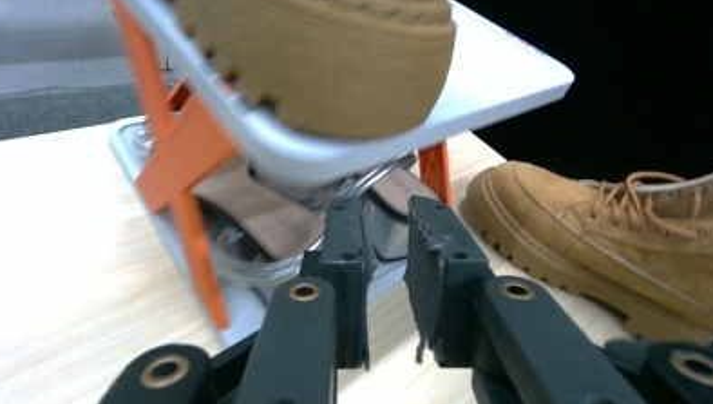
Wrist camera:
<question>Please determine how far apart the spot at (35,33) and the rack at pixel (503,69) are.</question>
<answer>Measured in 3D, the distance from the spot at (35,33) to the rack at pixel (503,69) is 188.9 centimetres.</answer>
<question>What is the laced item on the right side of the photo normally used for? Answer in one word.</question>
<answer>Walking</answer>
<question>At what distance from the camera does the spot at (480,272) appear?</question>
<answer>The photo places the spot at (480,272) at a depth of 7.7 centimetres.</answer>
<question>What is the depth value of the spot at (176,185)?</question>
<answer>The distance between the lens and the spot at (176,185) is 21.8 centimetres.</answer>
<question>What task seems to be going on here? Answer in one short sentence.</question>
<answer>The gripper seems to be placing shoes on a small rack.</answer>
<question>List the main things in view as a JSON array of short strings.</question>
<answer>["tan shoes", "rack with orange supports", "black gripper", "light wooden surface"]</answer>
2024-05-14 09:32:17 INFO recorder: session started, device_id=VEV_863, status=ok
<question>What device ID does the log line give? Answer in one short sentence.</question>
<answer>The device ID is VEV_863.</answer>
